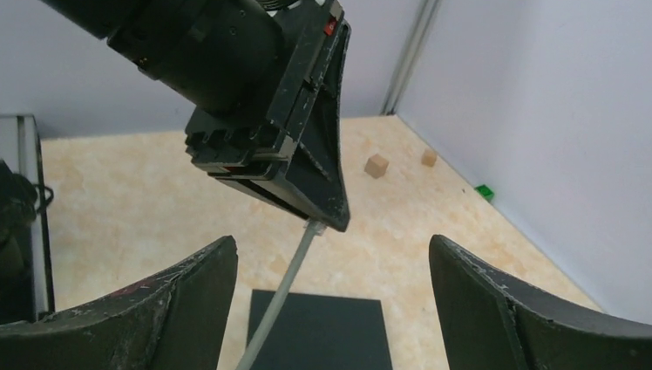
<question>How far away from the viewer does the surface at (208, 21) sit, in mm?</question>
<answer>150 mm</answer>
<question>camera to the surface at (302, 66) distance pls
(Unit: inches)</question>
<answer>6.8 in</answer>
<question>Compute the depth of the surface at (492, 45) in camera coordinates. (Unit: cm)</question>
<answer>72.1 cm</answer>
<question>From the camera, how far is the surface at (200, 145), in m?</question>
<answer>0.199 m</answer>
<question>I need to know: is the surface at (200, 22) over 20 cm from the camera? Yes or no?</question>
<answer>no</answer>
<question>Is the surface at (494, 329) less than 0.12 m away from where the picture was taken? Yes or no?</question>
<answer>yes</answer>
